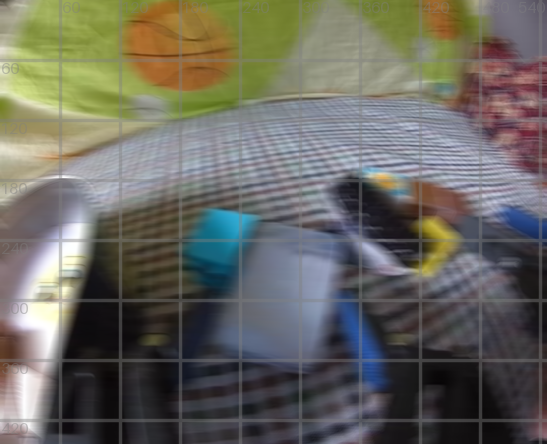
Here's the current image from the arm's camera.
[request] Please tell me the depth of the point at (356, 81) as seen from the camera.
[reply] The camera is 379 mm from the point at (356, 81).
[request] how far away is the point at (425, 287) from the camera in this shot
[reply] About 133 mm.
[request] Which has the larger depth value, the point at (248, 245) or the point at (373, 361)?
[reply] My answer is the point at (248, 245).
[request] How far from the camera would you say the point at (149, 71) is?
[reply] That's 256 mm.
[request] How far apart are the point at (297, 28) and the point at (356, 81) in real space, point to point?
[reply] Close to 160 mm.
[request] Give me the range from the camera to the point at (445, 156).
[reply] Looks like 262 mm.
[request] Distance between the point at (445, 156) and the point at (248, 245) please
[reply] Estimated: 305 mm.
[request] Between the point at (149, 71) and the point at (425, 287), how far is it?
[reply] Close to 404 mm.
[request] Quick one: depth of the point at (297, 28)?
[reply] 280 mm.
